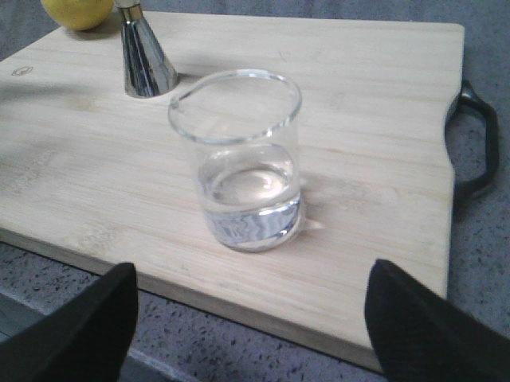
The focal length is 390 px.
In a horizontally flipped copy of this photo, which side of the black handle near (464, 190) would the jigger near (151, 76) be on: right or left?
right
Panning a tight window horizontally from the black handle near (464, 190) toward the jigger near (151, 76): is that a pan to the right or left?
left
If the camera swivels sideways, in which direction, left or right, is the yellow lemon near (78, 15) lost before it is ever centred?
right
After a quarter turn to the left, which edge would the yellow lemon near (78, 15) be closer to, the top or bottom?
bottom
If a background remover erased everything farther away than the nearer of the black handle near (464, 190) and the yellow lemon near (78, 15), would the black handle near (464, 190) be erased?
no
